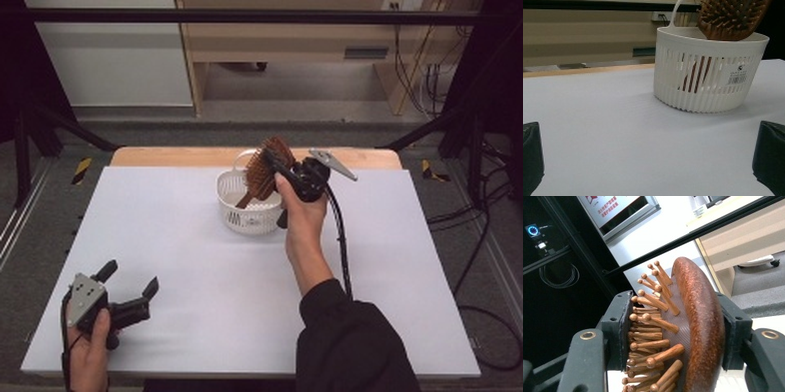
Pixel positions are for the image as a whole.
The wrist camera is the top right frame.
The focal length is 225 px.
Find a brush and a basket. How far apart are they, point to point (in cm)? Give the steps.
Brush: pixel (731, 12), depth: about 30.0 cm
Basket: pixel (709, 70), depth: about 28.3 cm
Difference across the image: about 9.0 cm
Depth difference = 30.0 - 28.3 = 1.7 cm
Distance = sqrt(difference across the image^2 + depth difference^2) = sqrt(9.0^2 + 1.7^2) = 9.2 cm
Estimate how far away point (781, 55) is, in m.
0.995
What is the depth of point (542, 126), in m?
0.270
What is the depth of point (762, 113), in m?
0.328
